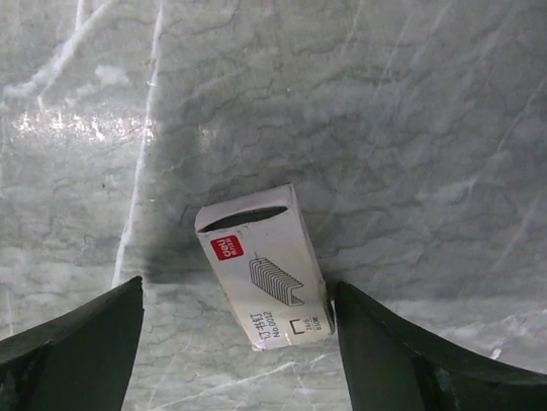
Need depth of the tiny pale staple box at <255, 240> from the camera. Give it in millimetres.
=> roughly 120 millimetres
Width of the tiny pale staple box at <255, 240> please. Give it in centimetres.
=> roughly 3.1 centimetres
